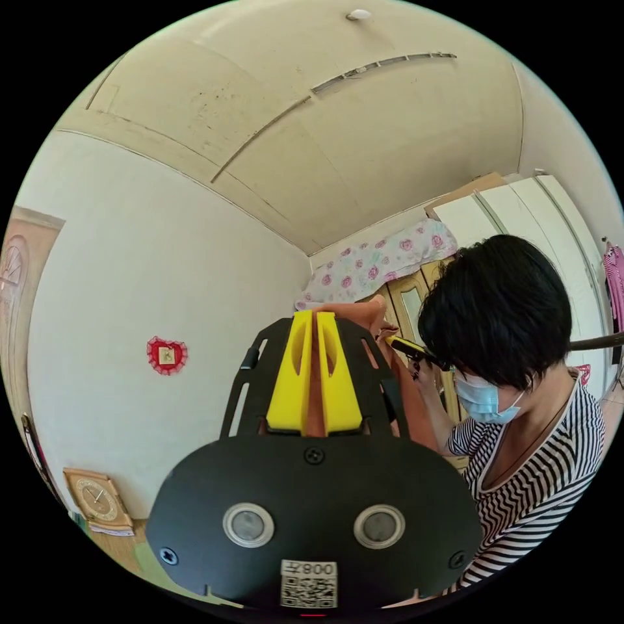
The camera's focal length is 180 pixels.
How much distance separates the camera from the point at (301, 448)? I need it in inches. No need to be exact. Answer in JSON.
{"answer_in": 2}
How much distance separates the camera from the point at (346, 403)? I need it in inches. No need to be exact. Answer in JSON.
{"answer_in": 3}
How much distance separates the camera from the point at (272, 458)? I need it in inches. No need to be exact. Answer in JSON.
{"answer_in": 2}
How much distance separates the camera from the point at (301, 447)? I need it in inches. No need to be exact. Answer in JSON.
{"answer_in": 2}
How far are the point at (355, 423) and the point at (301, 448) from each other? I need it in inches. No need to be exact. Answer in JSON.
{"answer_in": 1}
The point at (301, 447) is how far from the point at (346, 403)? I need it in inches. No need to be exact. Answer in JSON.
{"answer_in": 1}
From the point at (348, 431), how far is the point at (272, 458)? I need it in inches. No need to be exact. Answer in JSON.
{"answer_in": 1}
